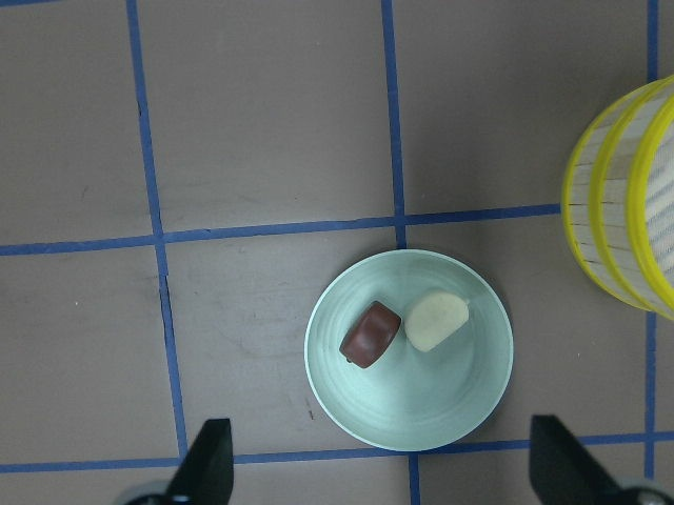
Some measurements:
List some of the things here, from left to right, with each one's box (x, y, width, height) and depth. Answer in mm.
light green plate: [304, 249, 209, 202]; 490 mm
brown chocolate candy: [339, 301, 62, 67]; 451 mm
white half-round piece: [404, 290, 65, 62]; 441 mm
yellow white mesh basket: [561, 77, 113, 242]; 361 mm

